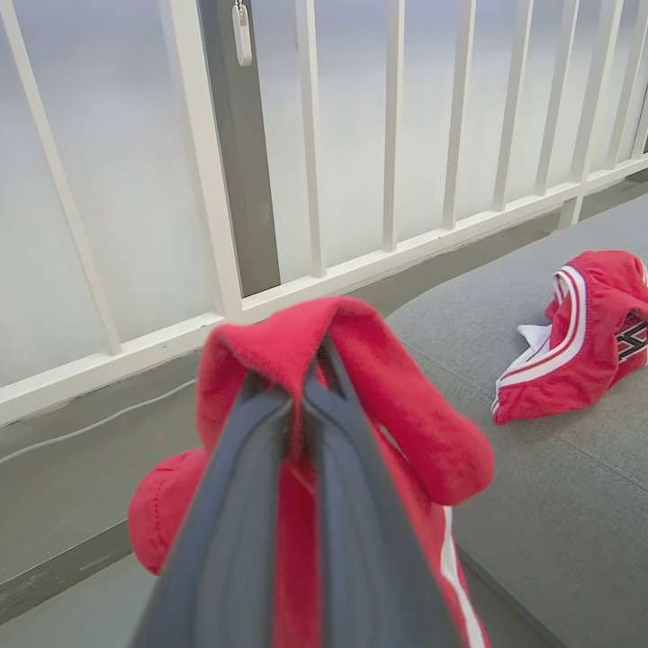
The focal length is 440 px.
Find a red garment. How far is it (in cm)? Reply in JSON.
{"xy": [623, 320], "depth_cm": 40.2}
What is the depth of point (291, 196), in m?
1.01
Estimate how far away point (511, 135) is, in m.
1.02
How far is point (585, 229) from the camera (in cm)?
72.7
